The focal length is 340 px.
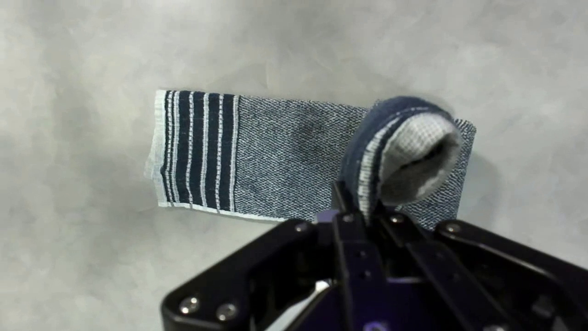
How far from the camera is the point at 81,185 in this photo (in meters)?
0.492

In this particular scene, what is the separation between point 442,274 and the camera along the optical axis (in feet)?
0.295

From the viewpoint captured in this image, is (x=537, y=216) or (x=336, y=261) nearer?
(x=336, y=261)

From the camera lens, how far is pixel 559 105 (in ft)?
1.210

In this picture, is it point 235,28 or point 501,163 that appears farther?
point 235,28

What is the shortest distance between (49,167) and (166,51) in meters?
0.251

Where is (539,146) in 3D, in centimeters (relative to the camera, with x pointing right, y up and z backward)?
(27.6, 2.3, -37.8)

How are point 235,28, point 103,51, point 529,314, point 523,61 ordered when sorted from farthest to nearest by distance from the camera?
1. point 103,51
2. point 235,28
3. point 523,61
4. point 529,314

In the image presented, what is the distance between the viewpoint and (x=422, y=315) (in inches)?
3.31

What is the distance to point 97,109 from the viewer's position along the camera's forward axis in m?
0.476

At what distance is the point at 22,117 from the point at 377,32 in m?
0.516

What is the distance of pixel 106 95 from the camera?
18.56 inches

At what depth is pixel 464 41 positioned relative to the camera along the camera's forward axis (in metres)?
0.378

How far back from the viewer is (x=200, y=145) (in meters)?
0.441

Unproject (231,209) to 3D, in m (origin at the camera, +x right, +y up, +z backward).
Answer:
(-0.081, -0.055, -0.441)

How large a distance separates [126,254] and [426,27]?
19.54 inches

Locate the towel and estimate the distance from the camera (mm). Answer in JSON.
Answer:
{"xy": [289, 156], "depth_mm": 417}

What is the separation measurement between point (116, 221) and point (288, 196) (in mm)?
259
